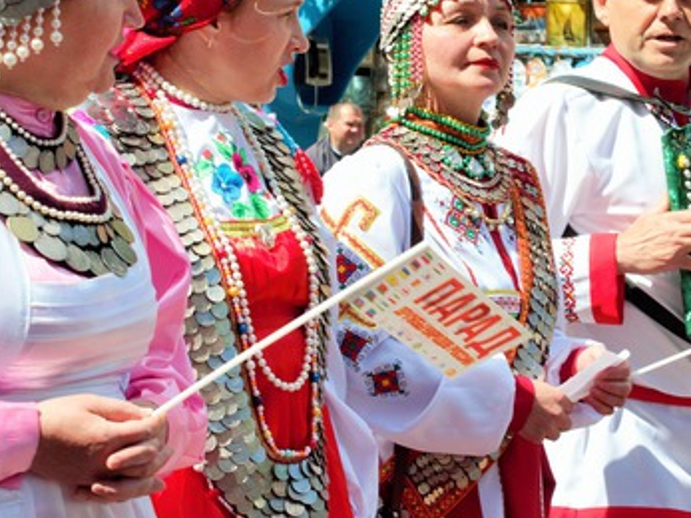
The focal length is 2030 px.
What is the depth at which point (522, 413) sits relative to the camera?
13.4 ft

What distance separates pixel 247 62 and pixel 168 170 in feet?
0.84

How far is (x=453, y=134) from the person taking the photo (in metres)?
4.32

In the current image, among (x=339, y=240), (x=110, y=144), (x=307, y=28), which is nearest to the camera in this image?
(x=110, y=144)

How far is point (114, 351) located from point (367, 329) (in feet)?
4.00

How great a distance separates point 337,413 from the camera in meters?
3.84

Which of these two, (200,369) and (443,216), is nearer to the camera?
(200,369)

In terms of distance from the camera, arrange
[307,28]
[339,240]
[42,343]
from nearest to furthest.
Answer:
[42,343] < [339,240] < [307,28]

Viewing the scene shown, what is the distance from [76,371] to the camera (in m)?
2.89

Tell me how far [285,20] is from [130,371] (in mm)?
935

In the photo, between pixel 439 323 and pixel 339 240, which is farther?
pixel 339 240

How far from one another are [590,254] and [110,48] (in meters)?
1.79

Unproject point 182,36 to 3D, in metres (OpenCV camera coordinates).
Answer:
(-0.30, -0.41, 3.74)

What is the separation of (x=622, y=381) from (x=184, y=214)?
3.57 feet

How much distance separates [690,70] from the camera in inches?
193

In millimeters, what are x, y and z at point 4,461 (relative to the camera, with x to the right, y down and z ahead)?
(-449, 267, 2734)

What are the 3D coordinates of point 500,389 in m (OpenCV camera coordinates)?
(0.31, 0.26, 4.04)

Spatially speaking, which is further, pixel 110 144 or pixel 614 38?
pixel 614 38

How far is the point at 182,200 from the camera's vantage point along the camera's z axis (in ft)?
11.8

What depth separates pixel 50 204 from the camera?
292 centimetres

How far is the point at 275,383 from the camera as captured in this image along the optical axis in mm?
3570

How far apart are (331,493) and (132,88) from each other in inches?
32.2

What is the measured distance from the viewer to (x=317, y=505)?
3.58 meters
